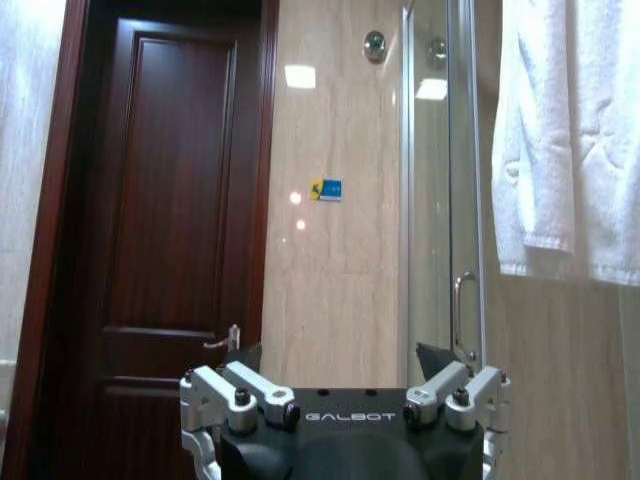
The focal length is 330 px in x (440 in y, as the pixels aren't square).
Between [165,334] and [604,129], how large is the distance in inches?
52.28

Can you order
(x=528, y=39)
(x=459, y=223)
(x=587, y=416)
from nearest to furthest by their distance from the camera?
(x=528, y=39)
(x=459, y=223)
(x=587, y=416)

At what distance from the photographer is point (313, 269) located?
47.51 inches

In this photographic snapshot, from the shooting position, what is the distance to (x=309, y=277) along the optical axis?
1.20 meters

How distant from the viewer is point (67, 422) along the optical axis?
1169 mm

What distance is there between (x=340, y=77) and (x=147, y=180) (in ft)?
2.74

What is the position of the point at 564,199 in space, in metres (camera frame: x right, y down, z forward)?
(0.375, -0.052, 0.503)

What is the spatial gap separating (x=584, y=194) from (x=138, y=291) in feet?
4.46

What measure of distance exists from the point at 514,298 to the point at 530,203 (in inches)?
24.40

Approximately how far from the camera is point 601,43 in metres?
0.54

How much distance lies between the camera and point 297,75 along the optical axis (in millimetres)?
1300

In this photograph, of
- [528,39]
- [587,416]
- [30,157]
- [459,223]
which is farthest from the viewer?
[30,157]

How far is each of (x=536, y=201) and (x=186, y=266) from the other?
3.792 feet

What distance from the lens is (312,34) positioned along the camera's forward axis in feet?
4.35

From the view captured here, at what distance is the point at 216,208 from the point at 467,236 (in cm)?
92.4

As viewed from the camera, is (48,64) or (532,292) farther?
(48,64)

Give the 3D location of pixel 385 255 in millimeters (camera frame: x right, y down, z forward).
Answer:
(234, 31, 1234)

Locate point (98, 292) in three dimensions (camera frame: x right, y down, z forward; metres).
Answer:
(-0.861, 0.138, 1.235)

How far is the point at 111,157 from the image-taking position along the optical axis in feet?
4.27

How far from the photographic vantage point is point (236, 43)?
1.38m

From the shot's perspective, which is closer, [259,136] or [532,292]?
[532,292]

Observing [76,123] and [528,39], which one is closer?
[528,39]

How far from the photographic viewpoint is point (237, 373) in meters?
0.15
